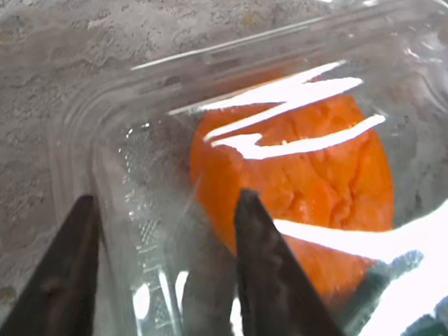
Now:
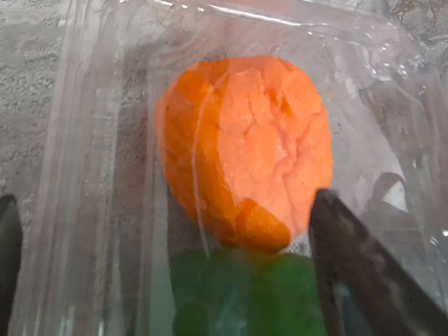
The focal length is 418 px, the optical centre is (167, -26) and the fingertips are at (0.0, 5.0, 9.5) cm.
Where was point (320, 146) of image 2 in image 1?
[376, 185]
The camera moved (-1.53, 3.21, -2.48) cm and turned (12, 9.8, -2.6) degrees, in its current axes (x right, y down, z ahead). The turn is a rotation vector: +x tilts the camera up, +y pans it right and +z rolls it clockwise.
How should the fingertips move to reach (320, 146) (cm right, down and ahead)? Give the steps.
Same point in image 1: (376, 185)
Lens distortion: small
Without the rotation = (376, 185) rotated by (-12, -9.8, 2.6) degrees = (303, 298)
Shift in y = 298 - 146 = 152 px
Pixels from centre = 298 - (-26) = 324 px
Depth = (focal length * move down - pixels from centre * move ahead) / shift = (418 * 3.21 - 324 * (-2.48)) / 152 = (1341.78 - (-803.52)) / 152 = 2145.3 / 152 = 14.1 cm
Right of the camera ≈ 5.1 cm
Down from the camera ≈ 5.4 cm
Offset = (right, down, depth) - fingertips = (5.1, 5.4, 14.1) - (0.0, 5.0, 9.5) = (5.1, 0.4, 4.6) cm
Between the fingers? no
